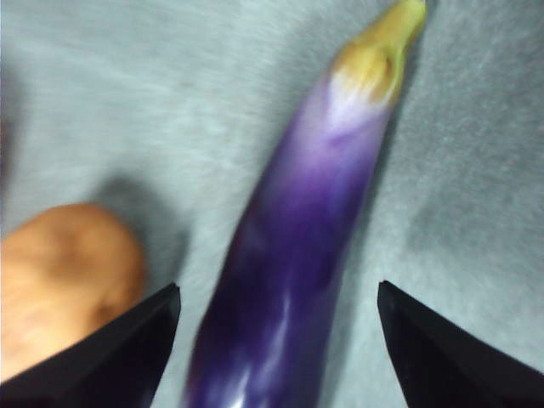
> Could you tell me how far to the left or right the eggplant seen at x=297, y=246 is from the fingers?
0.4 centimeters right
> In the wrist cam view, is the eggplant seen at x=297, y=246 up or down from where the gripper points, and by how much?
2.1 centimeters up
